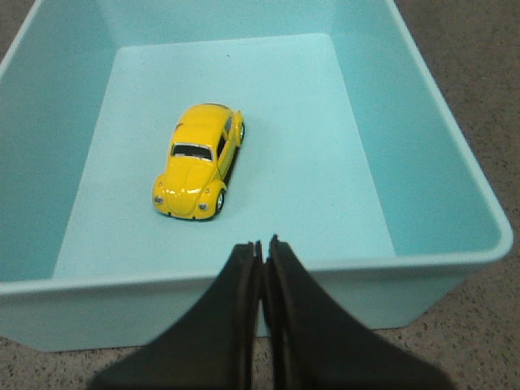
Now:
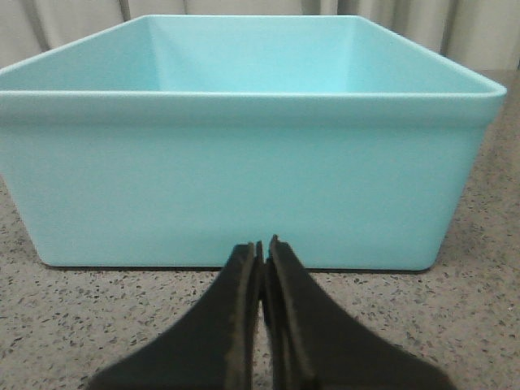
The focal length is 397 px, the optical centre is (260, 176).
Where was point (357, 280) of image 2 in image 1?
hidden
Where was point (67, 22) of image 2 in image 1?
out of view
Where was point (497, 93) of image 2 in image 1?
[501, 247]
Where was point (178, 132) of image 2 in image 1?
[144, 297]
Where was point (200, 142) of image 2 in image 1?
[170, 299]
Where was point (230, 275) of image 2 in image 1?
on the gripper
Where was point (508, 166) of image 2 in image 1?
[504, 140]
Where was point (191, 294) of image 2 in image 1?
hidden
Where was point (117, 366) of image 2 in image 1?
on the gripper
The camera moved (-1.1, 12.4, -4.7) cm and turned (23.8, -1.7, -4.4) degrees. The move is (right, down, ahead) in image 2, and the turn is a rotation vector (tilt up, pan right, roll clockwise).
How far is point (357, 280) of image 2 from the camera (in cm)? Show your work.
Match in image 1: hidden, so can't triangulate
Depth by eye ≈ 21.4 cm
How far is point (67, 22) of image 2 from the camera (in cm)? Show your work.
Match in image 1: out of view, so can't triangulate
Depth by eye ≈ 62.5 cm
